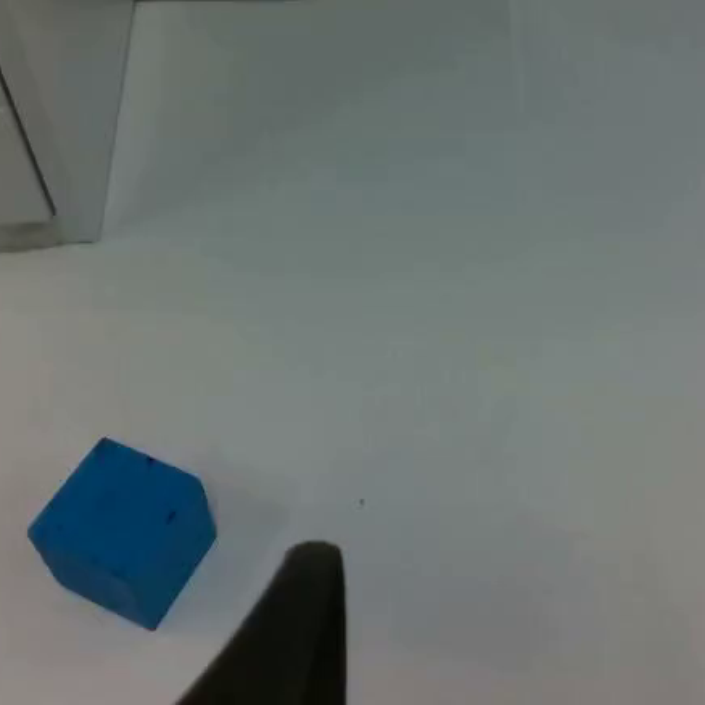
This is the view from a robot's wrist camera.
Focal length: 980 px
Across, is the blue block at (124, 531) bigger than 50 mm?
Yes
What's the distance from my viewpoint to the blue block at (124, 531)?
38.1 cm
